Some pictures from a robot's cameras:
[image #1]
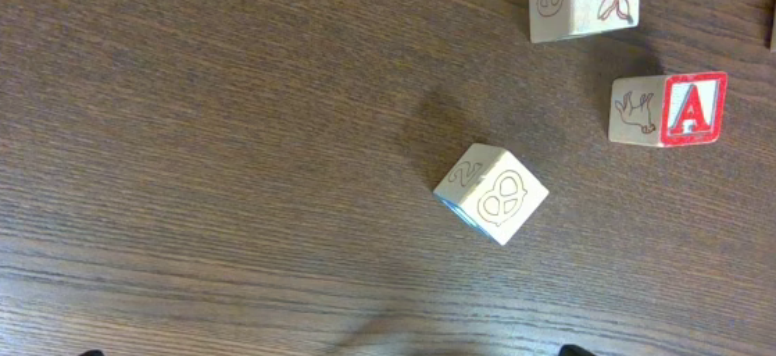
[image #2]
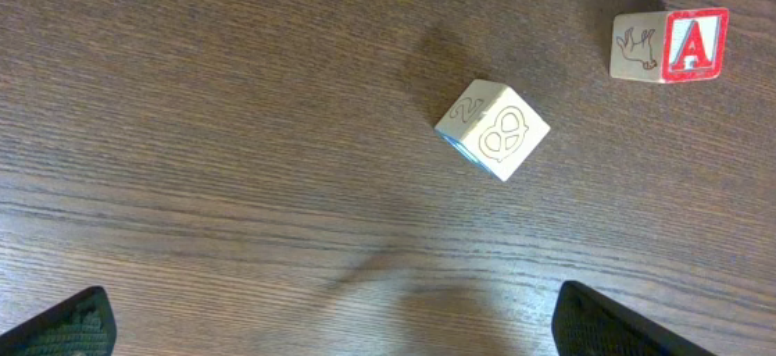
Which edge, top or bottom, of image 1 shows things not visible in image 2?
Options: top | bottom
top
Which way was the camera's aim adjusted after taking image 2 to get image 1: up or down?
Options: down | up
up
